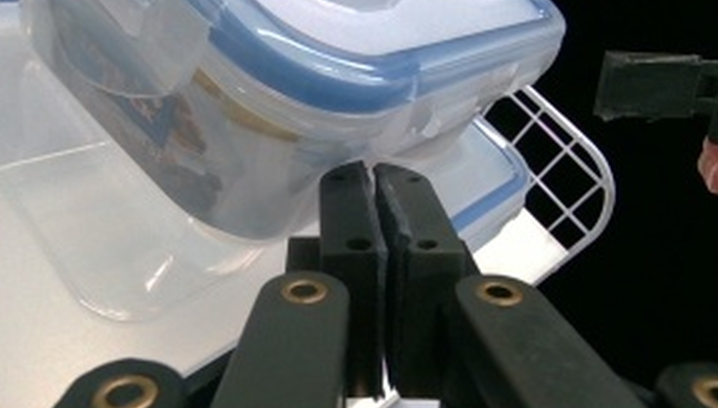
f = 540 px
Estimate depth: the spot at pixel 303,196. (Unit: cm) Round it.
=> From the lens, the spot at pixel 303,196 is about 15 centimetres away.
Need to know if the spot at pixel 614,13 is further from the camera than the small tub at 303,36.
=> Yes.
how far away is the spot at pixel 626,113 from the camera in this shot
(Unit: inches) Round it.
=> From the lens, the spot at pixel 626,113 is about 9 inches away.
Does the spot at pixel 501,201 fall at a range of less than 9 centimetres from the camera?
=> No.
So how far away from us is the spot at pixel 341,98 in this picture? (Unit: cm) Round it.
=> The distance between the lens and the spot at pixel 341,98 is 10 centimetres.
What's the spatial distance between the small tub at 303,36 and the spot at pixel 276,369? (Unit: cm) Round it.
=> From the small tub at 303,36 to the spot at pixel 276,369 it is 7 centimetres.
